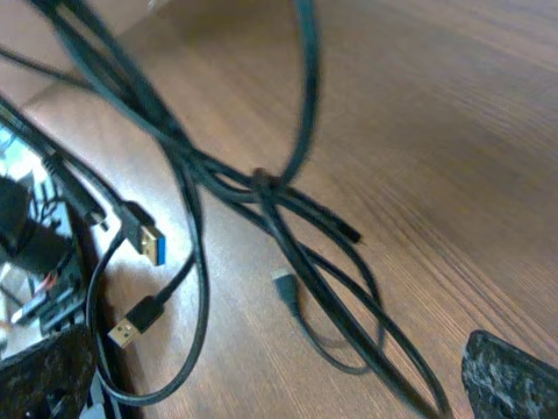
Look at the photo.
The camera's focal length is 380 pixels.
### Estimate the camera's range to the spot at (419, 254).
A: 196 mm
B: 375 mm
B: 375 mm

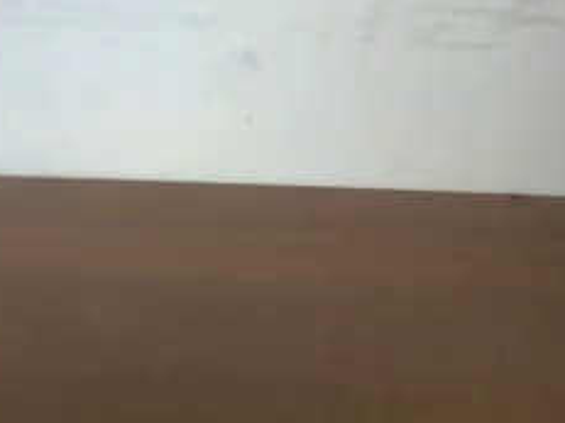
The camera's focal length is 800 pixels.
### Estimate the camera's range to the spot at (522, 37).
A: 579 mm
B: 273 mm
A: 579 mm

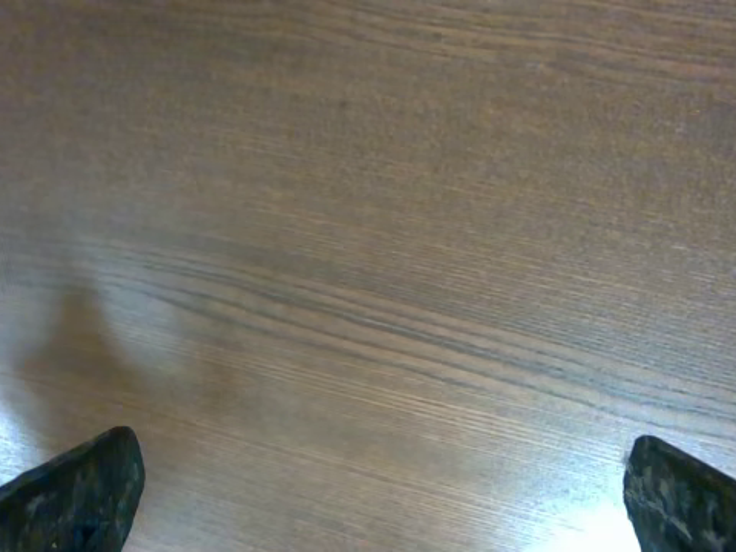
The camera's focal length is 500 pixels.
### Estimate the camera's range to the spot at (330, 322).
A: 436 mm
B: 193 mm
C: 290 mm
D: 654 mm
C: 290 mm

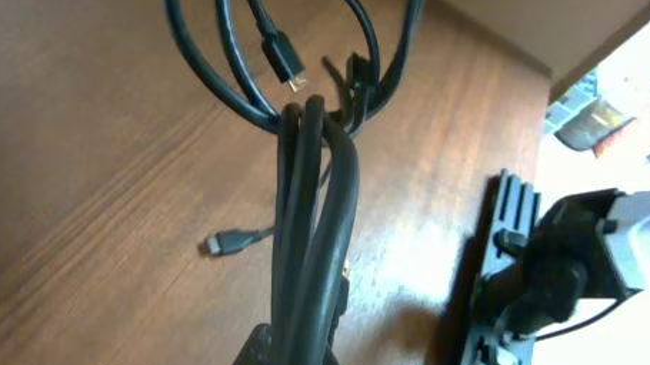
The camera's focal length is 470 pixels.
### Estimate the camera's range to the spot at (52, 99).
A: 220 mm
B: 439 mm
B: 439 mm

